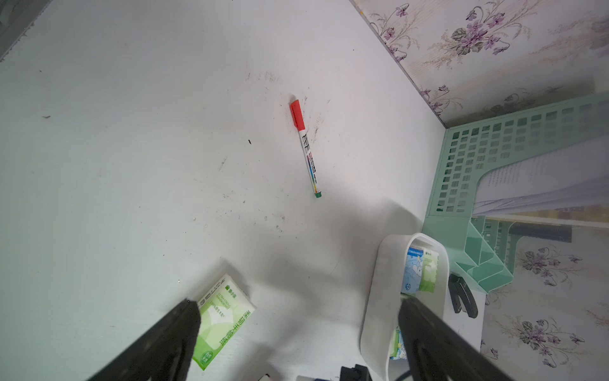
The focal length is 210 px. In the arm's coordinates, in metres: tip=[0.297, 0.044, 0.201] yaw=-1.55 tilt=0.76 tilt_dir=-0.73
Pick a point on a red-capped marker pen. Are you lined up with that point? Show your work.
Red-capped marker pen: at (297, 114)
Going straight down, the gripper lands at: (213, 242)
Error right in the image ≈ 0.114 m
Error up in the image ≈ 0.168 m
Image right, in the arm's axes = (cos(yaw), sin(yaw)) = (cos(-1.55), sin(-1.55)) = (0.021, -1.000)
Image up, in the arm's axes = (-sin(yaw), cos(yaw)) = (1.000, 0.021)
Move = error right × image right + error up × image up = 0.114 × (0.021, -1.000) + 0.168 × (1.000, 0.021) = (0.170, -0.110) m
Goal = tip + move = (0.297, 0.044) + (0.170, -0.110) = (0.467, -0.066) m
Distance to move = √(0.170² + (-0.110)²) = 0.202 m
Lined up (within 0.02 m)? 0.202 ≥ 0.02, so no
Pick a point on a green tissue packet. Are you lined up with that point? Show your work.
Green tissue packet: at (225, 306)
Going straight down, the gripper lands at: (213, 242)
Error right in the image ≈ 0.010 m
Error up in the image ≈ -0.063 m
Image right, in the arm's axes = (cos(yaw), sin(yaw)) = (cos(-1.55), sin(-1.55)) = (0.021, -1.000)
Image up, in the arm's axes = (-sin(yaw), cos(yaw)) = (1.000, 0.021)
Move = error right × image right + error up × image up = 0.010 × (0.021, -1.000) + (-0.063) × (1.000, 0.021) = (-0.063, -0.011) m
Goal = tip + move = (0.297, 0.044) + (-0.063, -0.011) = (0.234, 0.033) m
Distance to move = √((-0.063)² + (-0.011)²) = 0.064 m
Lined up (within 0.02 m)? 0.064 ≥ 0.02, so no
